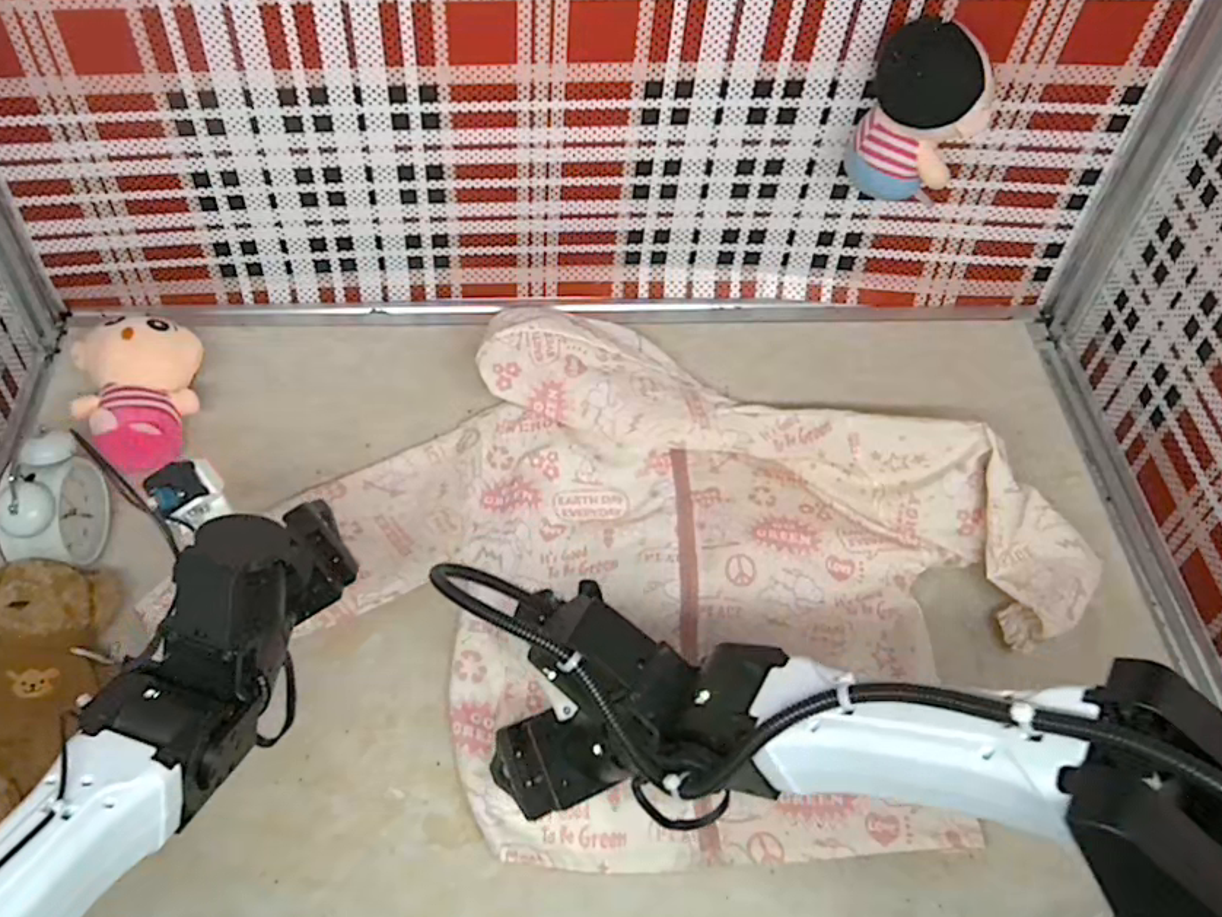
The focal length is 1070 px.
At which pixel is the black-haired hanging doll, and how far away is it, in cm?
(935, 70), 93.9 cm
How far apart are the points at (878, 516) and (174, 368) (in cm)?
71.9
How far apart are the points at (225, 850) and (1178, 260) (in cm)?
105.6
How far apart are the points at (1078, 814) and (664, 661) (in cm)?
26.6
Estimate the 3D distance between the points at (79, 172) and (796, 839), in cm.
94.6
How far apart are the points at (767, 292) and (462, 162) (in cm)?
40.1
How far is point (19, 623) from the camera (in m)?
0.885
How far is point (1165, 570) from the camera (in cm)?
107.5
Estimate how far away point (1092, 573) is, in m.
0.962
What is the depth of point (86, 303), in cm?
127.1
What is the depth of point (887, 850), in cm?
84.0
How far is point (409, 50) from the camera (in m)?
1.028
